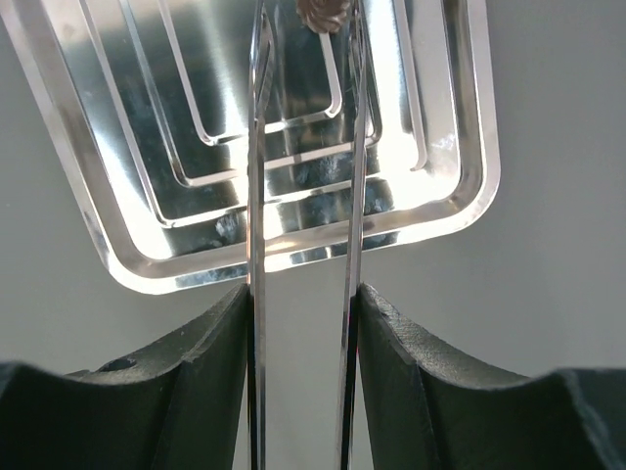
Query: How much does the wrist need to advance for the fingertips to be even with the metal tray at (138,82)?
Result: 13.7 cm ahead.
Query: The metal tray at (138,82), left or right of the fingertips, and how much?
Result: 10.0 cm left or so.
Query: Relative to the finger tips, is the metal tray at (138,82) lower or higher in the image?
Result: The metal tray at (138,82) is higher in the image.
